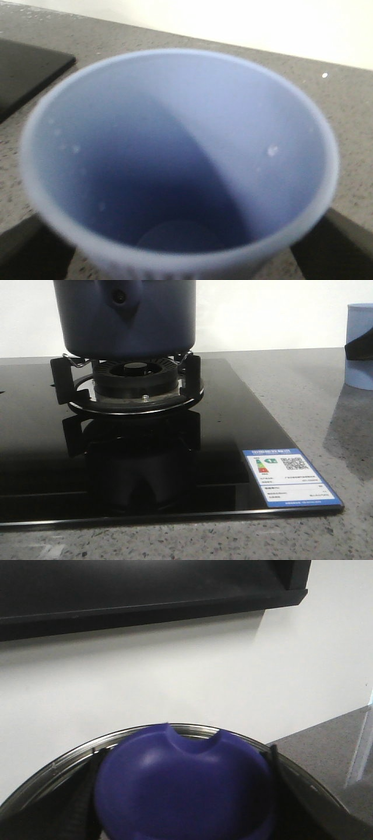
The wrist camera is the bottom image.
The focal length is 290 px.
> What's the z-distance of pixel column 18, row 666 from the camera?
339 mm
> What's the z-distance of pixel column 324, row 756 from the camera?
574 mm
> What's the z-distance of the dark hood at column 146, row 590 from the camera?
329 mm
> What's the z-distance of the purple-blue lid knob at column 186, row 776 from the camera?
92 mm
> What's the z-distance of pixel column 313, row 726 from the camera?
668 mm
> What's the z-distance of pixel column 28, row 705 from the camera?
361 mm
